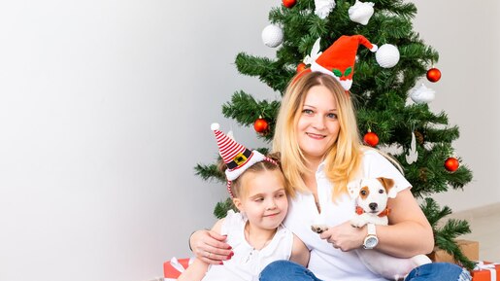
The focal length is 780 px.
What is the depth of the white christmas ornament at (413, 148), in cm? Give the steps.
Edges: (414, 133), (407, 162)
Physical span ≈ 8.7 cm
Span in the image = √((414 - 407)² + (162 - 133)²) = 30 px
Depth = focal length × physical span / span in the image = 780 × 8.7 / 30 = 226.2 cm
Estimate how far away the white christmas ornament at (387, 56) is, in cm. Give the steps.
Edges: (375, 56), (400, 56)
Physical span ≈ 7.1 cm
Span in the image = 400 - 375 = 25 px
Depth = focal length × physical span / span in the image = 780 × 7.1 / 25 = 221.5 cm
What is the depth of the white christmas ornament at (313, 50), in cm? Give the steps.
Edges: (320, 38), (303, 63)
Physical span ≈ 8.2 cm
Span in the image = √((320 - 303)² + (63 - 38)²) = 30 px
Depth = focal length × physical span / span in the image = 780 × 8.2 / 30 = 213.2 cm
